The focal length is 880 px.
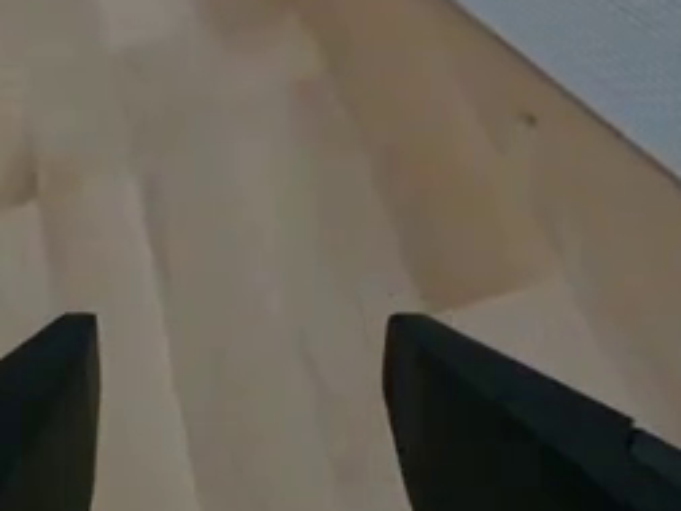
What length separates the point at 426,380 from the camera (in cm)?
9.6

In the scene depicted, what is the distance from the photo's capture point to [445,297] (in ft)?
0.99

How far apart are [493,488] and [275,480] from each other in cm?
20.4

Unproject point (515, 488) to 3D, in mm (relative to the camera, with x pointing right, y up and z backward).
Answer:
(14, -20, -80)

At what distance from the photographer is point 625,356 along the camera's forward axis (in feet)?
0.92

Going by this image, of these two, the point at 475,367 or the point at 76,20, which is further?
the point at 76,20

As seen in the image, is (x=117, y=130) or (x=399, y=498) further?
(x=117, y=130)

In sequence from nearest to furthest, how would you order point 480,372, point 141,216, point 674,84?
point 480,372 → point 674,84 → point 141,216

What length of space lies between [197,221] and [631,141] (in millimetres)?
154

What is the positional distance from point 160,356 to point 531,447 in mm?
243

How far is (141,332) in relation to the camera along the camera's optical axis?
0.31 metres

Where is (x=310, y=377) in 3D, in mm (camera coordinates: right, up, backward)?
(-11, -40, -294)

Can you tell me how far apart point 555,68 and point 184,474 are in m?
0.19

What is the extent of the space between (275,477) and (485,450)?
204 mm

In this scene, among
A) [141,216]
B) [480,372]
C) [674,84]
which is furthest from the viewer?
[141,216]

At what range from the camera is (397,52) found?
1.169 feet

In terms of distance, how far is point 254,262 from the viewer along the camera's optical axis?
0.32m

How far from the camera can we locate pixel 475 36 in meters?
0.35

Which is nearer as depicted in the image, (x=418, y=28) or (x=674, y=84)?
(x=674, y=84)

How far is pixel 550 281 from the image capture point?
29.7 centimetres

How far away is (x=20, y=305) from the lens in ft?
1.08

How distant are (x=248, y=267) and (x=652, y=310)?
130 mm

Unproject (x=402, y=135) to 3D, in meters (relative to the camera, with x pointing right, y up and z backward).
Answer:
(0.022, 0.045, -0.336)
